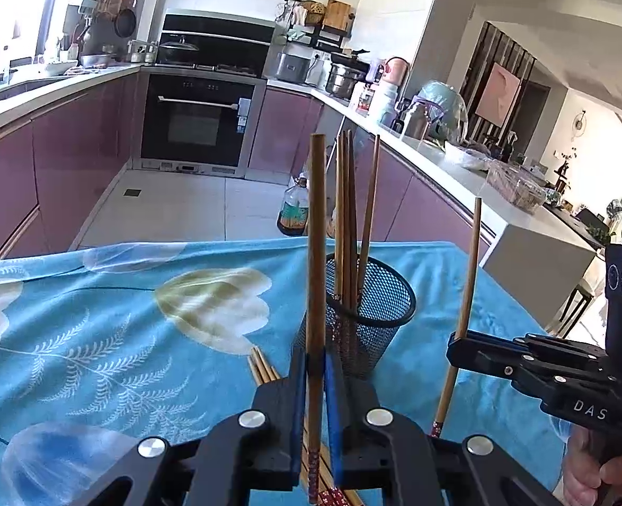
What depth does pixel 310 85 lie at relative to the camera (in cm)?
231.1

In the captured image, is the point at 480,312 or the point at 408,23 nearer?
the point at 480,312

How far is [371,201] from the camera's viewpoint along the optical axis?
0.289 meters

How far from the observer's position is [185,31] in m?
1.985

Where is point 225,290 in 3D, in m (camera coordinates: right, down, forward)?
(-0.093, 0.041, 0.346)

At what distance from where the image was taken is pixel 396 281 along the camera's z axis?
28.8 centimetres

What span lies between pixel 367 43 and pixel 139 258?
7.977 feet

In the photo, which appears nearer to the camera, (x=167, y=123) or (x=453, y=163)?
(x=453, y=163)

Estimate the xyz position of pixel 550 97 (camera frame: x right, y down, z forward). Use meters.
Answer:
(3.420, -2.301, 3.339)

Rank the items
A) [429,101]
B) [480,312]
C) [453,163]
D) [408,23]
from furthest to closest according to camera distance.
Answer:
1. [408,23]
2. [429,101]
3. [453,163]
4. [480,312]

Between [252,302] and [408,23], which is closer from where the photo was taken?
[252,302]

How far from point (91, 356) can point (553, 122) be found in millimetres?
5400

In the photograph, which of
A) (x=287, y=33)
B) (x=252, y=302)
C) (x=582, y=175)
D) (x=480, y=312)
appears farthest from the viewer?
(x=582, y=175)

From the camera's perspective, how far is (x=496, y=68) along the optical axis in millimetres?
2860

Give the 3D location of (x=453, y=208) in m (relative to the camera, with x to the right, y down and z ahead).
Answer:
(0.383, -0.124, 0.815)

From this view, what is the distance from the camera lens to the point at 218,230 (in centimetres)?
178.7

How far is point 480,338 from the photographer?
17.7 centimetres

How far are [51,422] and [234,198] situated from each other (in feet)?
6.822

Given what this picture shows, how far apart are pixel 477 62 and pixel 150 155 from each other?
11.282 ft

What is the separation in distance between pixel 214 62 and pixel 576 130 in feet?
15.579

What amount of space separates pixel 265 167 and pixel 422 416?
2.355 metres

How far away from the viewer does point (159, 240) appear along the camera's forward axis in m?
1.566

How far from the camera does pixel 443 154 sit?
113.7 centimetres
